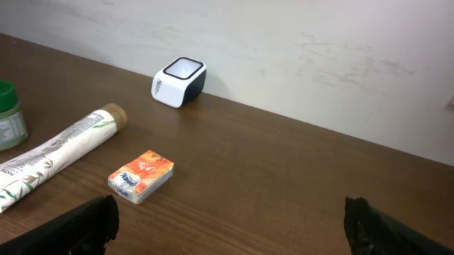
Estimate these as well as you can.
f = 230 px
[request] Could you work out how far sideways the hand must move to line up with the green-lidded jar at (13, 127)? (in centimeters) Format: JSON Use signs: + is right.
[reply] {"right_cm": -29.7}
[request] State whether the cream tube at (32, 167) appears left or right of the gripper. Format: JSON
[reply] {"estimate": "left"}
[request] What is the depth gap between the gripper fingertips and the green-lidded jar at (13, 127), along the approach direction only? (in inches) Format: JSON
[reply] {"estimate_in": 8.5}
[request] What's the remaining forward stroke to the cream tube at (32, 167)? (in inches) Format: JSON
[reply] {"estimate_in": 6.1}
